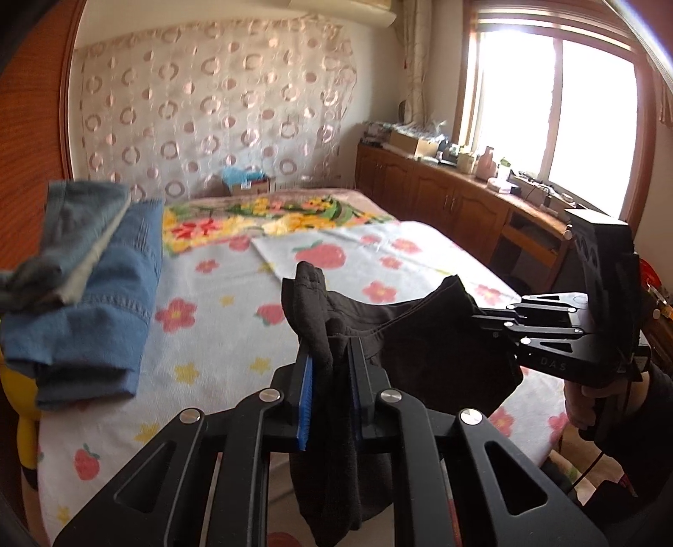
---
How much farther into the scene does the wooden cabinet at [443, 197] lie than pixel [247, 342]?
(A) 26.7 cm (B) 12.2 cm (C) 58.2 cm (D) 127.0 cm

D

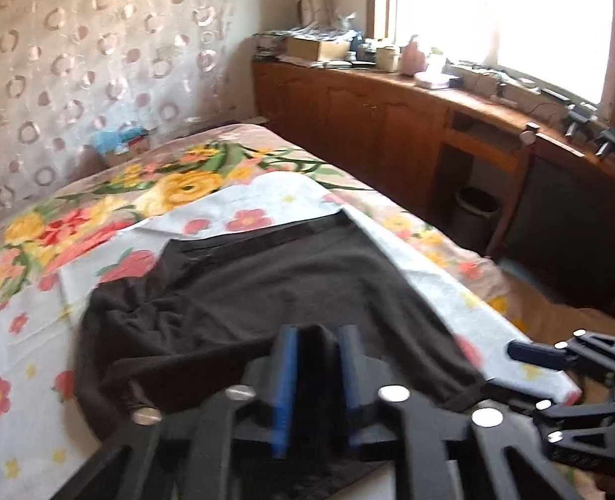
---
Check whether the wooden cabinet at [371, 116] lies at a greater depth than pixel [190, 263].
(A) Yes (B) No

A

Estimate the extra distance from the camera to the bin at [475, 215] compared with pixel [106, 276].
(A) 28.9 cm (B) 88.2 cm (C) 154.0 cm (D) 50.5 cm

B

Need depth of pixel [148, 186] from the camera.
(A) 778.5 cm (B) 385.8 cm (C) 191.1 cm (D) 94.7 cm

D

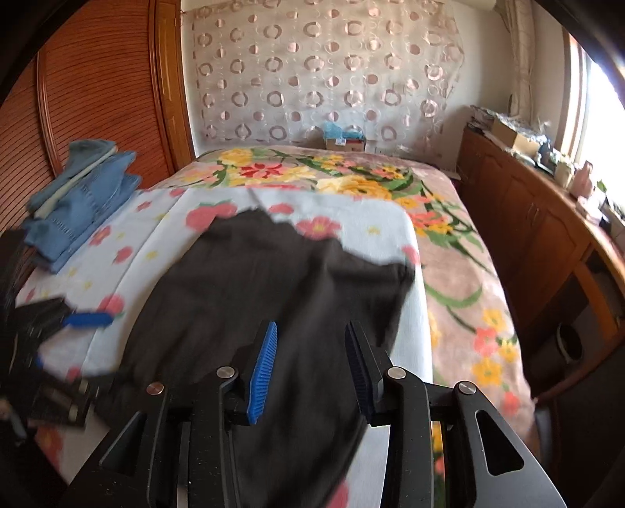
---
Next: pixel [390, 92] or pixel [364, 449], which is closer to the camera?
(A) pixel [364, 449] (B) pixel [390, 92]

A

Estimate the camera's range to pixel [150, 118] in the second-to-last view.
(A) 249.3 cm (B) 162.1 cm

B

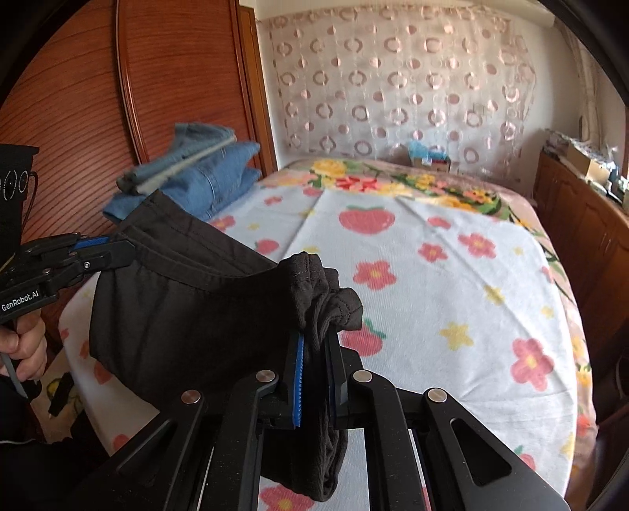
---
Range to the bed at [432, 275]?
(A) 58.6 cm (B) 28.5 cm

B

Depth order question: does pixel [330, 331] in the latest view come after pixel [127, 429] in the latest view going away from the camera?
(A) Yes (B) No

B

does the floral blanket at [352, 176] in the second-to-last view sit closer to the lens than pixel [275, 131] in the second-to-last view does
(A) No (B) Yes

B

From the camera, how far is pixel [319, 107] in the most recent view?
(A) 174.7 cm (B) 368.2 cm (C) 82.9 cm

A

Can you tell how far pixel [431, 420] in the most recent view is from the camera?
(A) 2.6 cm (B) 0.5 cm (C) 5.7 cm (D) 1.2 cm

C

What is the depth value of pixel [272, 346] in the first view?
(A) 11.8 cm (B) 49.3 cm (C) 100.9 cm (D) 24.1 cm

D

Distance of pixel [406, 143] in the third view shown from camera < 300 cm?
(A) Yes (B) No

A

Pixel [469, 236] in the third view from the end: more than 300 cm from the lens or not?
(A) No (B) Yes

A

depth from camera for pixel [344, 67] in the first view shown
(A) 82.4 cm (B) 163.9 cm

B

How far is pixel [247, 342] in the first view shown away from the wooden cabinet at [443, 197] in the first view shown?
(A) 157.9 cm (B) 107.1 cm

A

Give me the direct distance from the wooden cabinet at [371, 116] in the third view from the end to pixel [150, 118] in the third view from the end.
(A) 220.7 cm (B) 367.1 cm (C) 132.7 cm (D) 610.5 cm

C

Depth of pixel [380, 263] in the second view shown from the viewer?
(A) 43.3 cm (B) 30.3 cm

B

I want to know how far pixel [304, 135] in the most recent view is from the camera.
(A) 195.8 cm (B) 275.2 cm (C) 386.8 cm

A

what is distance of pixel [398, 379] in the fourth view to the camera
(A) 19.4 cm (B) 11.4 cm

A

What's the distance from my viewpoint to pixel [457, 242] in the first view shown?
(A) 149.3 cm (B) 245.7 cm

A

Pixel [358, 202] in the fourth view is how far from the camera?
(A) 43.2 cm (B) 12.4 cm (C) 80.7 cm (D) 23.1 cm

A

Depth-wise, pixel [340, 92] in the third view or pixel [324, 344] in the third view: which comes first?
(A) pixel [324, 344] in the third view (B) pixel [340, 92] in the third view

A

